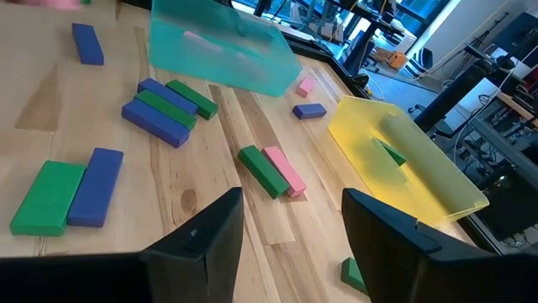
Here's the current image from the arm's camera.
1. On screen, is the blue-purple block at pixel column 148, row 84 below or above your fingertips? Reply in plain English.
The blue-purple block at pixel column 148, row 84 appears above the fingertips in the 2D image.
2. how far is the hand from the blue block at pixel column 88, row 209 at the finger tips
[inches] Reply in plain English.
The blue block at pixel column 88, row 209 is located 7.5 in from the end effector's fingertips.
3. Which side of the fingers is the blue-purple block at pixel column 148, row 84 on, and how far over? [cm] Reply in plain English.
The off-center distance of the blue-purple block at pixel column 148, row 84 from the gripper centerline is 17.4 cm left.
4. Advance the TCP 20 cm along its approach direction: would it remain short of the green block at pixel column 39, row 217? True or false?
false
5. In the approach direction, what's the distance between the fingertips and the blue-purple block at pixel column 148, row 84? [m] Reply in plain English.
Counting only the direction the gripper points, the blue-purple block at pixel column 148, row 84 is ahead of the jaw tips by 0.263 m.
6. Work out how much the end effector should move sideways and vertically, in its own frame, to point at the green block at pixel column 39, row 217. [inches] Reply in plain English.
The alignment correction needed for the green block at pixel column 39, row 217 in the gripper's frame is 7.1 in left and 2.3 in down.
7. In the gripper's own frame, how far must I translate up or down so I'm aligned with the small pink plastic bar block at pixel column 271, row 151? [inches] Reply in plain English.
The gripper's vertical error to the small pink plastic bar block at pixel column 271, row 151, expressed in its own frame, is 2.9 in down.
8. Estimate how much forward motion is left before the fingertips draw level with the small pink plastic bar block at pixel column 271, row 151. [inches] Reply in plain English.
Ignoring sideways offset, the small pink plastic bar block at pixel column 271, row 151 is ahead of the fingertips along the gripper's pointing direction by 9.8 in.
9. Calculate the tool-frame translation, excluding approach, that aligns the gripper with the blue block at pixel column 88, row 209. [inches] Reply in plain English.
The sideways and vertical offset from the gripper's axis to the blue block at pixel column 88, row 209 is 6.2 in left and 2.5 in down.
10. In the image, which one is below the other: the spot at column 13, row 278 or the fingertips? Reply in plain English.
In the image, the spot at column 13, row 278 is below the fingertips.
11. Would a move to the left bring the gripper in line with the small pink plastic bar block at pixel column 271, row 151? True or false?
true
